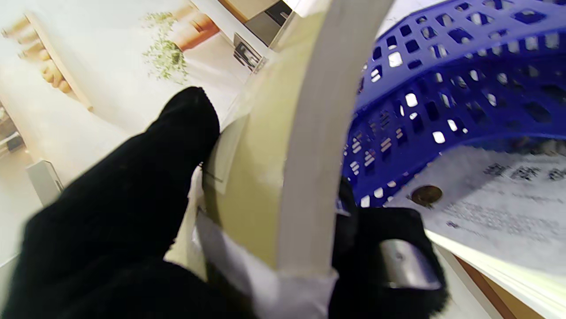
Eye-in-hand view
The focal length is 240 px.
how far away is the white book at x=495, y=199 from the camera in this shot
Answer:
188 mm
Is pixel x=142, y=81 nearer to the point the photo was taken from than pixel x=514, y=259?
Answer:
No
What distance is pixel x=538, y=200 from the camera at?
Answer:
166 mm
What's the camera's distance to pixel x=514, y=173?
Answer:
195 mm
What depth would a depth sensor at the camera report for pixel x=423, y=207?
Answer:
229 mm
